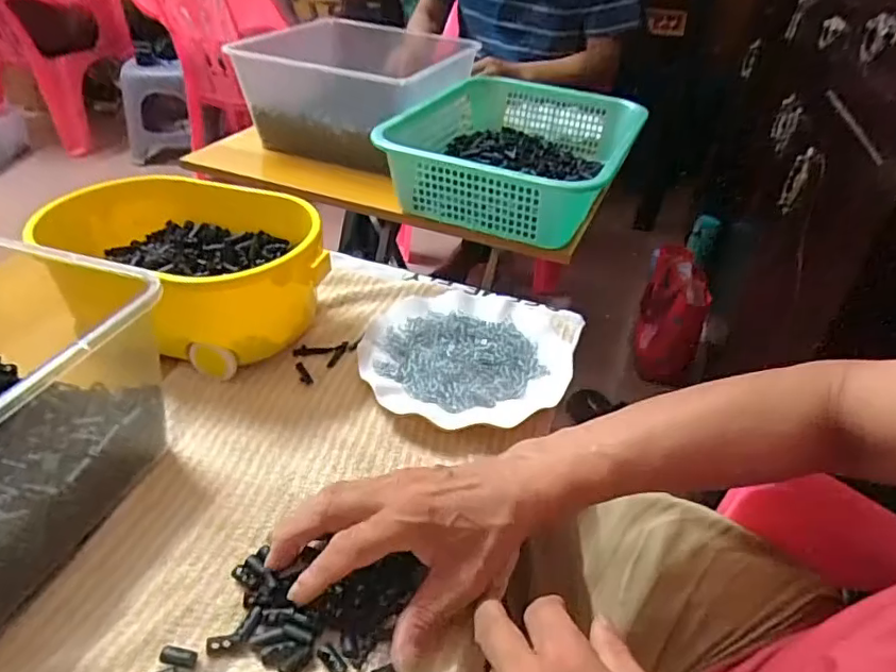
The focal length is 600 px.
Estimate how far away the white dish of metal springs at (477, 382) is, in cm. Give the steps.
Edge pixels: (359, 341), (569, 385)
Real size ≈ 19.6 cm
Apparent size = √((569 − 359)² + (385 − 341)²) = 215 px
Distance = focal length × real size ÷ apparent size = 600 × 19.6 ÷ 215 = 54.7 cm
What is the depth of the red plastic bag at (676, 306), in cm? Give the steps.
Edge pixels: (690, 250), (653, 383)
Real size ≈ 31.2 cm
Apparent size = √((690 − 653)² + (383 − 250)²) = 138 px
Distance = focal length × real size ÷ apparent size = 600 × 31.2 ÷ 138 = 135.7 cm
